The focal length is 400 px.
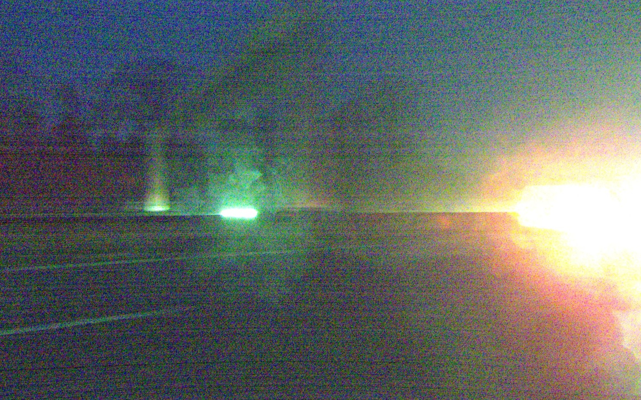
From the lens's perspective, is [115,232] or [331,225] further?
[331,225]

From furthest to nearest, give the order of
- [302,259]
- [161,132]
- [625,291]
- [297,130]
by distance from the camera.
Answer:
[161,132]
[297,130]
[302,259]
[625,291]

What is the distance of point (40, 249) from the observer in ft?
26.4

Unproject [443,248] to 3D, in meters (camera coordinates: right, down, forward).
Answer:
(3.29, 1.25, 10.82)

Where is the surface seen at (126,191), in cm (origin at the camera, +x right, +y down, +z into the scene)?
(-1926, -79, 3862)

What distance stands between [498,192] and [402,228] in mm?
3373

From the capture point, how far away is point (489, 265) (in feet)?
27.8

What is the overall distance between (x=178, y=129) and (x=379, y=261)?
26.4 meters

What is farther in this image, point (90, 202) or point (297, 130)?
point (90, 202)

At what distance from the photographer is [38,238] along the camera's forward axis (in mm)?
8119

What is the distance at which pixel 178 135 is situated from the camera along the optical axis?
31.2 metres

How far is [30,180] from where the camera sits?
1473 inches

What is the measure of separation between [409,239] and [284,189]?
14.1 ft

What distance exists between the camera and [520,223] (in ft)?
42.2

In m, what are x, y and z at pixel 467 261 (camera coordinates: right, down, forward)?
(3.22, 1.31, 8.91)

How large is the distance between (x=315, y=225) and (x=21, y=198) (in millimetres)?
35938

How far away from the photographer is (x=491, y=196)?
45.0 ft

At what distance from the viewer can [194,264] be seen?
25.1 ft

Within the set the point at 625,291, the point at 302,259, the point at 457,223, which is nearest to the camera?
the point at 625,291

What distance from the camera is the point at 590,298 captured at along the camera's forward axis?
603 cm

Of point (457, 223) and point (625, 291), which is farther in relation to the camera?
point (457, 223)

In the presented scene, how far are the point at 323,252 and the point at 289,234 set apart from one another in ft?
6.11

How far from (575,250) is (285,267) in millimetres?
5427
